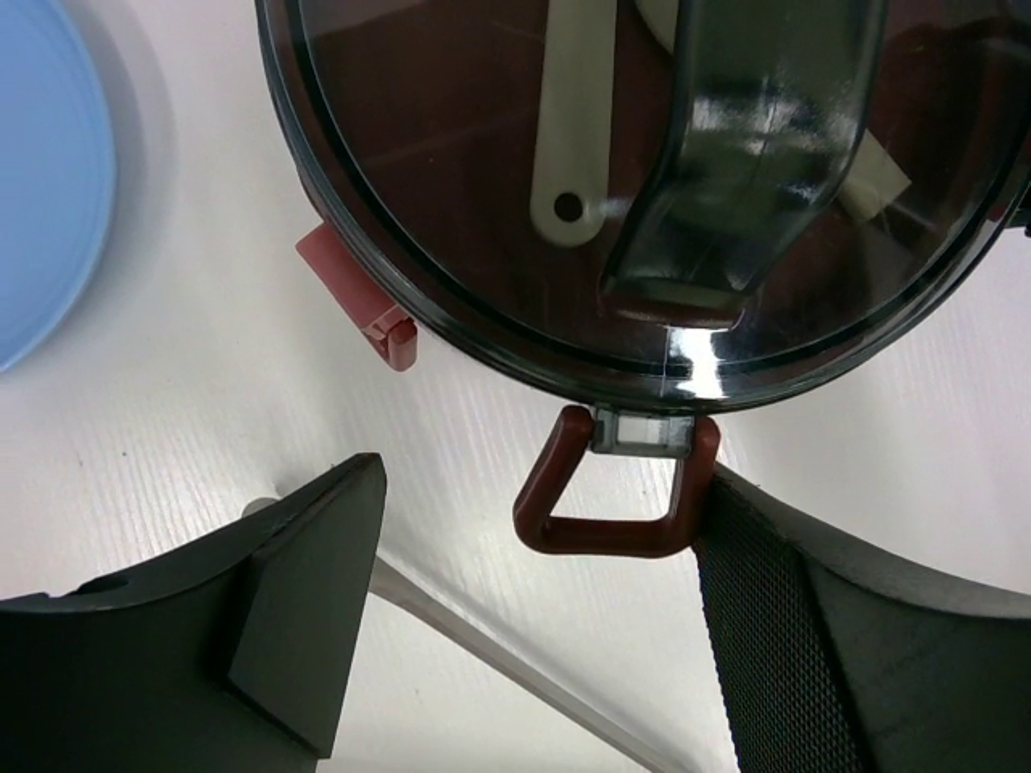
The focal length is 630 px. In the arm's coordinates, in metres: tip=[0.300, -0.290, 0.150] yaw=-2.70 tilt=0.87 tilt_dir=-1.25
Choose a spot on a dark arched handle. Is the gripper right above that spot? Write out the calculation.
Dark arched handle: at (553, 535)
Spot straight below the gripper: (527, 468)
Offset right in the image ≈ 0.001 m
Offset up in the image ≈ -0.008 m
Image right, in the arm's axes = (cos(yaw), sin(yaw)) = (cos(-2.70), sin(-2.70)) = (-0.904, -0.427)
Image up, in the arm's axes = (-sin(yaw), cos(yaw)) = (0.427, -0.904)
Move = offset right × image right + offset up × image up = 0.001 × (-0.904, -0.427) + (-0.008) × (0.427, -0.904) = (-0.004, 0.007) m
Goal = tip + move = (0.300, -0.290) + (-0.004, 0.007) = (0.296, -0.283) m
Distance to move = √((-0.004)² + 0.007²) = 0.008 m
Lined up (within 0.02 m)? 0.008 < 0.02, so yes
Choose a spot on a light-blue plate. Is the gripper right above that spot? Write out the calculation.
Light-blue plate: at (58, 176)
Spot straight below the gripper: (527, 468)
Offset right in the image ≈ -0.172 m
Offset up in the image ≈ 0.104 m
Image right, in the arm's axes = (cos(yaw), sin(yaw)) = (cos(-2.70), sin(-2.70)) = (-0.904, -0.427)
Image up, in the arm's axes = (-sin(yaw), cos(yaw)) = (0.427, -0.904)
Move = offset right × image right + offset up × image up = -0.172 × (-0.904, -0.427) + 0.104 × (0.427, -0.904) = (0.200, -0.021) m
Goal = tip + move = (0.300, -0.290) + (0.200, -0.021) = (0.500, -0.311) m
Distance to move = √(0.200² + (-0.021)²) = 0.201 m
Lined up (within 0.02 m)? 0.201 ≥ 0.02, so no
